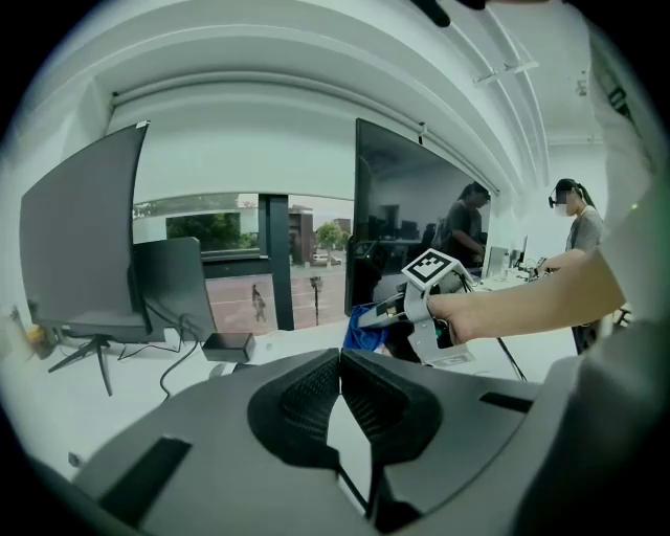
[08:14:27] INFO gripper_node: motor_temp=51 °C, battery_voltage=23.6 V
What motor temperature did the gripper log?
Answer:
The log gives a motor temperature of 51 °C.
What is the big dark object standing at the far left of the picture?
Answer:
A computer monitor.
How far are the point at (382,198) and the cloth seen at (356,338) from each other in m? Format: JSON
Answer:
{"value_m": 0.258}
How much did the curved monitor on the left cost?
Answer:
Can't tell from the photo.
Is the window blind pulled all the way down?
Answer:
No, only partway down.
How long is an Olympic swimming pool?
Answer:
50 metres.
